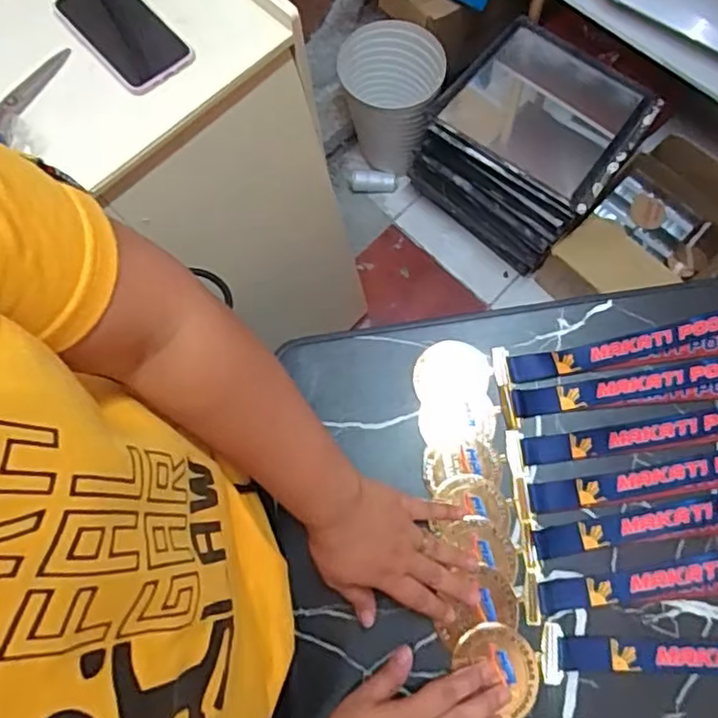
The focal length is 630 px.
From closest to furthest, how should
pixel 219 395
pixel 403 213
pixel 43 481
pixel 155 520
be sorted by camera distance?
1. pixel 43 481
2. pixel 155 520
3. pixel 219 395
4. pixel 403 213

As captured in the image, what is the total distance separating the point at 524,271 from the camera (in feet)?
4.645

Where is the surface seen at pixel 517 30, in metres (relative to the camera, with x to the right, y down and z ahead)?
(0.349, -0.726, 1.257)

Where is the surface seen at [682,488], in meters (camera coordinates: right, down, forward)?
(0.315, 0.121, 0.610)

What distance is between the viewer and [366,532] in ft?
1.759

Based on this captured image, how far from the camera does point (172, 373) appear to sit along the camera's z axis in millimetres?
390

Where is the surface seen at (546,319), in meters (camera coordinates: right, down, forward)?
(0.200, -0.044, 0.652)

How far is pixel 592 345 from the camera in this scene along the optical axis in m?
0.642

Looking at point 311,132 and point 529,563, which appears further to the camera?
point 311,132

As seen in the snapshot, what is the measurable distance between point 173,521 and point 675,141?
1277 millimetres

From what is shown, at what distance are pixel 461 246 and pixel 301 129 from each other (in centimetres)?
78.4

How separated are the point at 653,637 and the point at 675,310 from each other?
31.1 cm

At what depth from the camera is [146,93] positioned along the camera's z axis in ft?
2.022

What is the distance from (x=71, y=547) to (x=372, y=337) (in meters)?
0.439

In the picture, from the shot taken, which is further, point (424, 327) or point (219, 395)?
point (424, 327)

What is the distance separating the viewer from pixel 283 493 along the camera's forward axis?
0.488m

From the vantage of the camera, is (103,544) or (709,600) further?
(709,600)

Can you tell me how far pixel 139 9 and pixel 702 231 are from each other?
117.7cm

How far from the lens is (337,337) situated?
2.194 feet

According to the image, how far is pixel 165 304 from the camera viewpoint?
1.158 ft

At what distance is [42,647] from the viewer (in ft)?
0.837

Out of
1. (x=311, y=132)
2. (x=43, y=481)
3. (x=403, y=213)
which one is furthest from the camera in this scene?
(x=403, y=213)

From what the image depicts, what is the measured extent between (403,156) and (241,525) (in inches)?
41.53
